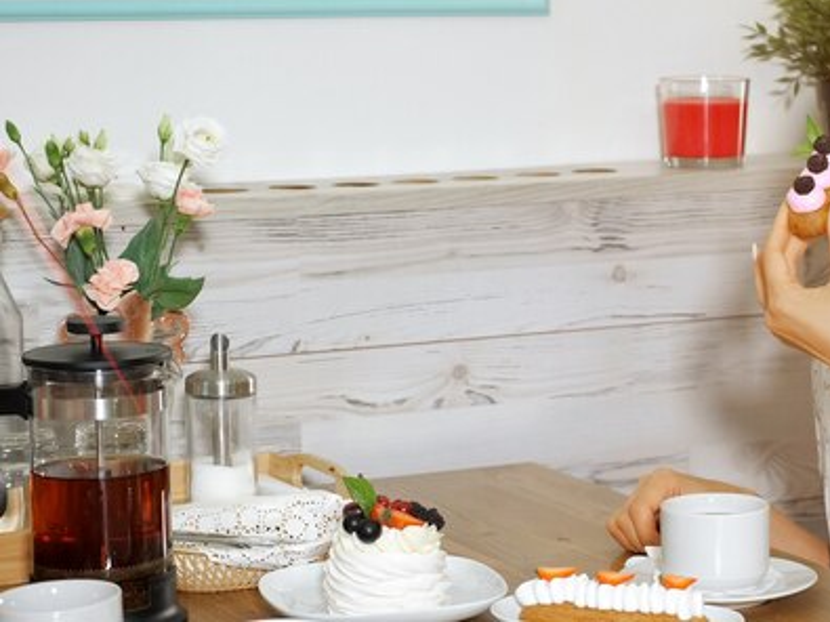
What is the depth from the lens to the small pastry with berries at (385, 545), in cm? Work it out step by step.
Edges: (361, 475), (361, 615)
Real span across the line of sight ≈ 11.3 cm
Apparent span = 615 − 475 = 140 px
Focal length ≈ 1910 px
Depth = focal length × real span ÷ apparent span = 1910 × 11.3 ÷ 140 = 154.2 cm
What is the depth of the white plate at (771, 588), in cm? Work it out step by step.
Edges: (623, 570), (817, 573)
Real span across the line of sight ≈ 16.7 cm
Apparent span = √((817 − 623)² + (573 − 570)²) = 194 px
Depth = focal length × real span ÷ apparent span = 1910 × 16.7 ÷ 194 = 164.4 cm
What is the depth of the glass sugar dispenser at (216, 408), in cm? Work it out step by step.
Edges: (221, 332), (221, 503)
Real span across the line of sight ≈ 17.0 cm
Apparent span = 503 − 332 = 171 px
Depth = focal length × real span ÷ apparent span = 1910 × 17.0 ÷ 171 = 189.9 cm
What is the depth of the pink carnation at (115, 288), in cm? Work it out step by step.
Edges: (134, 262), (96, 306)
Real span across the line of sight ≈ 5.5 cm
Apparent span = √((134 − 96)² + (306 − 262)²) = 58 px
Depth = focal length × real span ÷ apparent span = 1910 × 5.5 ÷ 58 = 181.1 cm
